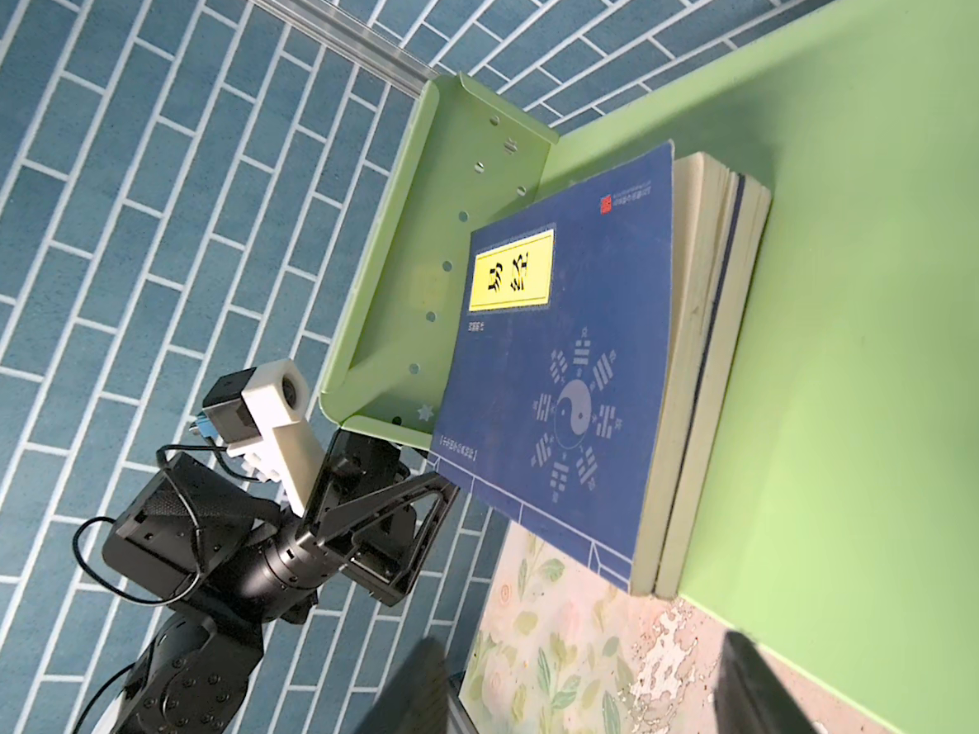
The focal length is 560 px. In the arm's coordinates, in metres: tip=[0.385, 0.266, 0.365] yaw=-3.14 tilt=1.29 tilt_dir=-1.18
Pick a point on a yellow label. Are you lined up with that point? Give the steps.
Yellow label: pixel (511, 277)
Spot straight below the gripper: (822, 696)
Offset right in the image ≈ -0.095 m
Offset up in the image ≈ 0.171 m
Image right, in the arm's axes = (cos(yaw), sin(yaw)) = (cos(-3.14), sin(-3.14)) = (-1.000, -0.002)
Image up, in the arm's axes = (-sin(yaw), cos(yaw)) = (0.002, -1.000)
Move = offset right × image right + offset up × image up = -0.095 × (-1.000, -0.002) + 0.171 × (0.002, -1.000) = (0.095, -0.171) m
Goal = tip + move = (0.385, 0.266) + (0.095, -0.171) = (0.480, 0.095) m
Distance to move = √(0.095² + (-0.171)²) = 0.196 m
Lined up (within 0.02 m)? 0.196 ≥ 0.02, so no
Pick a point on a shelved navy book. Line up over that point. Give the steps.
Shelved navy book: pixel (610, 277)
Spot straight below the gripper: (822, 696)
Offset right in the image ≈ -0.025 m
Offset up in the image ≈ 0.121 m
Image right, in the arm's axes = (cos(yaw), sin(yaw)) = (cos(-3.14), sin(-3.14)) = (-1.000, -0.002)
Image up, in the arm's axes = (-sin(yaw), cos(yaw)) = (0.002, -1.000)
Move = offset right × image right + offset up × image up = -0.025 × (-1.000, -0.002) + 0.121 × (0.002, -1.000) = (0.025, -0.121) m
Goal = tip + move = (0.385, 0.266) + (0.025, -0.121) = (0.410, 0.145) m
Distance to move = √(0.025² + (-0.121)²) = 0.124 m
Lined up already (within 0.02 m)? 0.124 ≥ 0.02, so no
